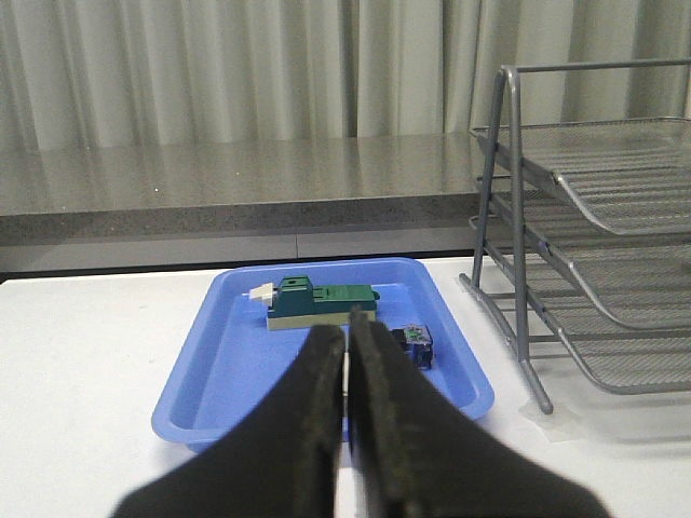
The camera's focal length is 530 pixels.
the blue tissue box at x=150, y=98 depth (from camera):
not in frame
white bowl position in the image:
not in this picture
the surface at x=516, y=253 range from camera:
46.8 cm
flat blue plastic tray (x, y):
x=231, y=373
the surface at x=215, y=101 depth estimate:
131.5 cm
